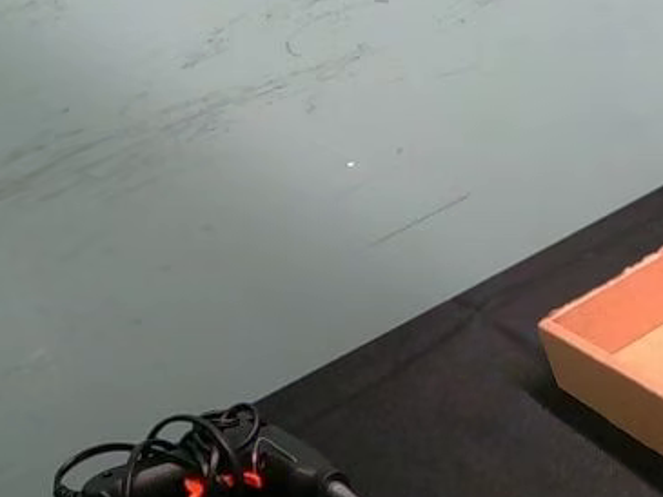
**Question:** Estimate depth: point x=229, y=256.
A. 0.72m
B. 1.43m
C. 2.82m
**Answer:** A.

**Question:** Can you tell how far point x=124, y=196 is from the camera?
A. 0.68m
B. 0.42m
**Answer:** A.

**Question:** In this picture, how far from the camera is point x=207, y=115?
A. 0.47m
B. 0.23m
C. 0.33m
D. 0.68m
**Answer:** D.

